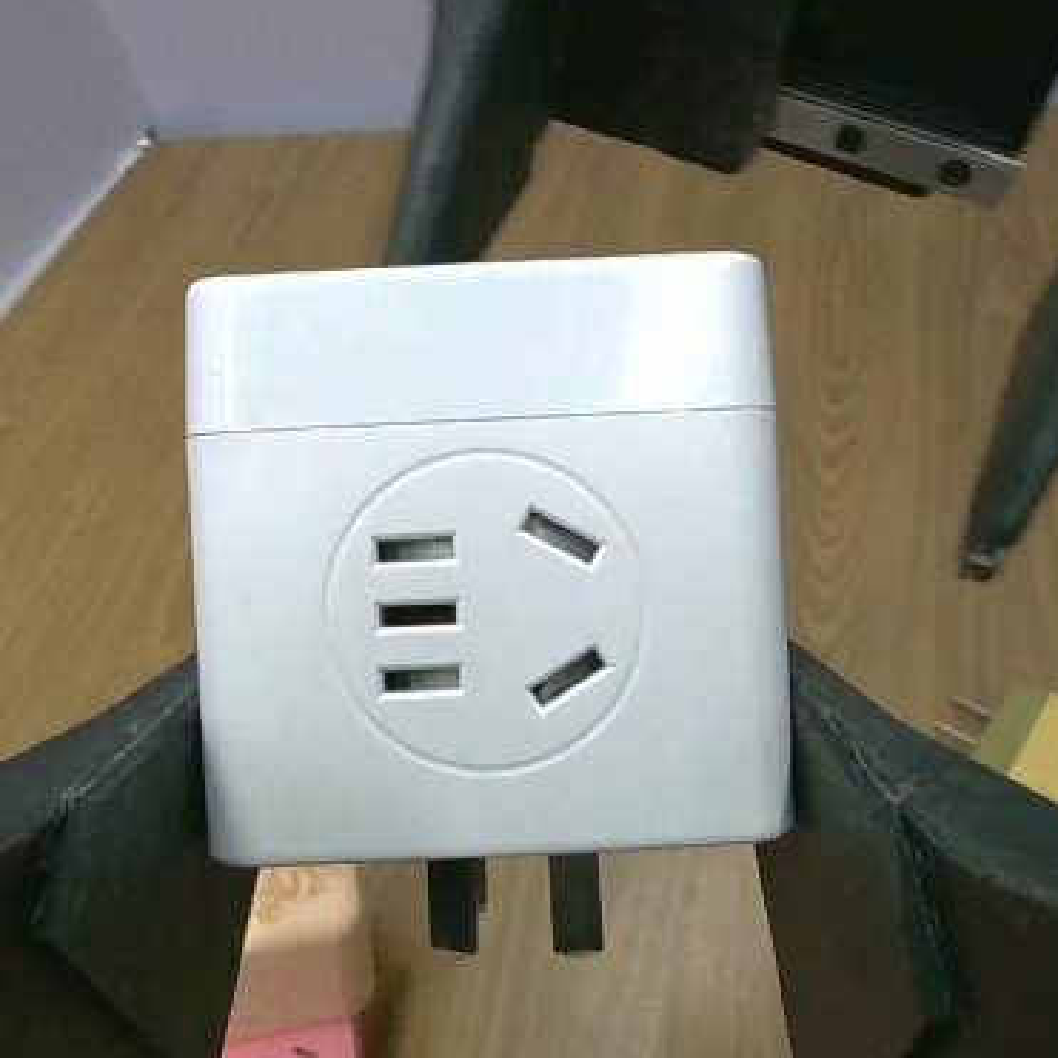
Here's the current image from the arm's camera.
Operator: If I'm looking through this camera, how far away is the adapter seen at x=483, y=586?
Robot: 108 mm
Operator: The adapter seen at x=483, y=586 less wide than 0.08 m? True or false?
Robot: true
